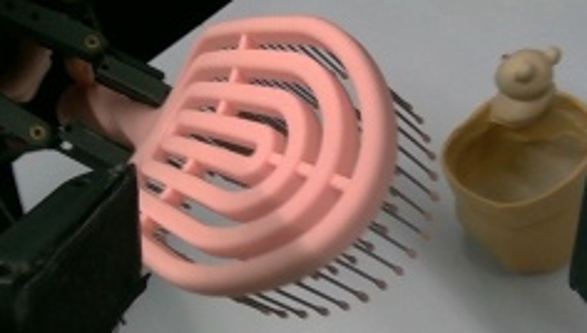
> What is the true 3D distance from point 210,100 to point 374,200? Report lengths in centimetres. Answer in a sentence.
A straight line from point 210,100 to point 374,200 would be 6.8 cm long.
> Point 468,304 closer than point 192,309? Reply YES or NO.
YES
> I'd like the distance from the camera to point 374,200. Report lengths in centimetres. Answer in a sentence.
Point 374,200 has a depth from the camera of 12.9 cm.
> Tell me the distance between the camera and point 443,26. Report lengths in centimetres. Answer in a sentence.
The distance from the camera to point 443,26 comes out to 44.1 cm.
> So how far away from us is point 210,100 in this picture? Report lengths in centimetres. Answer in a sentence.
Seen from the camera, point 210,100 lies at a depth of 17.0 cm.
